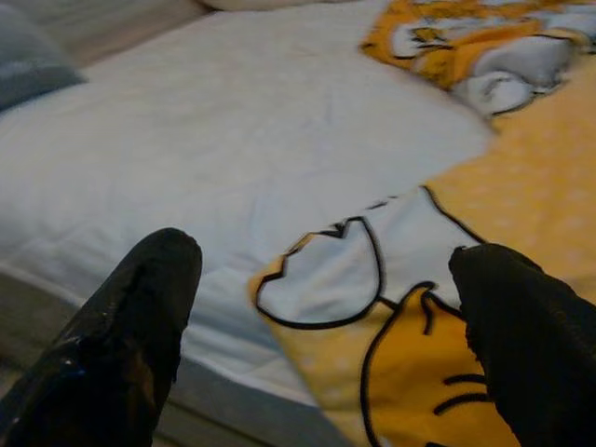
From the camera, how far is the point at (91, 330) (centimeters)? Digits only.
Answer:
6.1
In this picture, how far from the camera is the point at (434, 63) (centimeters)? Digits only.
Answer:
56.5
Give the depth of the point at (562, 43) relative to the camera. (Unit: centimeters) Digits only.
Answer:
44.1
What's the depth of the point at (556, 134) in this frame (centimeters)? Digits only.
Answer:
33.6
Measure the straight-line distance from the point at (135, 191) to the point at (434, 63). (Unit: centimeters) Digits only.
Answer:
46.0
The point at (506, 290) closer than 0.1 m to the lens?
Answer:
Yep
